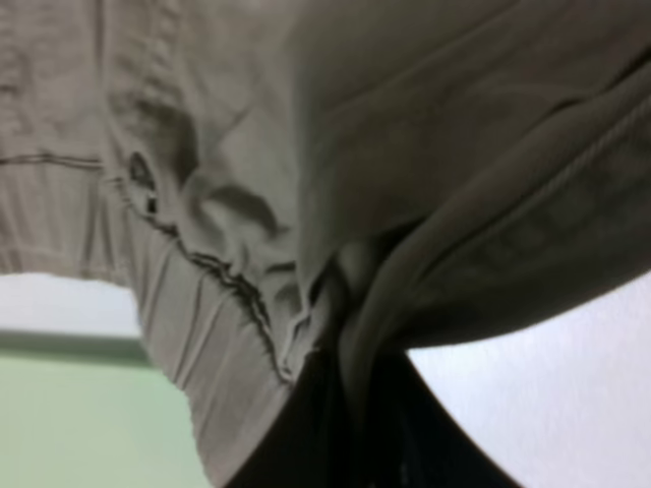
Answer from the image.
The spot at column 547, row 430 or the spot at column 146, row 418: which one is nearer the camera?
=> the spot at column 547, row 430
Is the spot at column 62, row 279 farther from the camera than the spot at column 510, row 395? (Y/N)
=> Y
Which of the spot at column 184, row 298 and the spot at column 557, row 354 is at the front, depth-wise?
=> the spot at column 557, row 354
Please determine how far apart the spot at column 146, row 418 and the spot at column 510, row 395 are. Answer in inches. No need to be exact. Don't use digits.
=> seven inches
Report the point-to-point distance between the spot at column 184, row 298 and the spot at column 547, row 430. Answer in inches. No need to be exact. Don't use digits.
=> six inches
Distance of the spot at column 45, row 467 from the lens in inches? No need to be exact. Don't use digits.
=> fourteen inches
